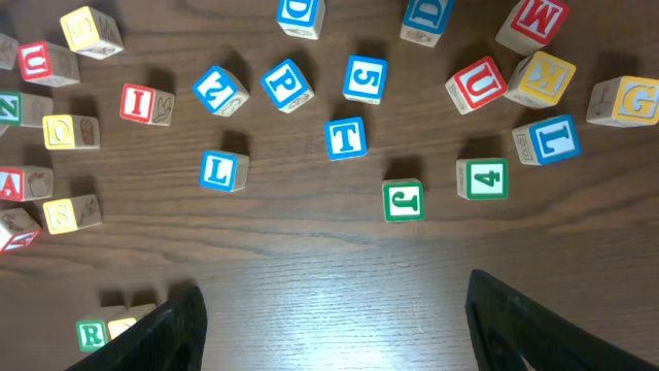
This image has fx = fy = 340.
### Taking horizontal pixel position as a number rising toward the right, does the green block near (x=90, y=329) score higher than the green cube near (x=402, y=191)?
no

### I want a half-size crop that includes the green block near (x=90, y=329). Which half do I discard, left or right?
right

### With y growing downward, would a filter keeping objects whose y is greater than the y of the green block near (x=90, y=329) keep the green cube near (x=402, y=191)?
no

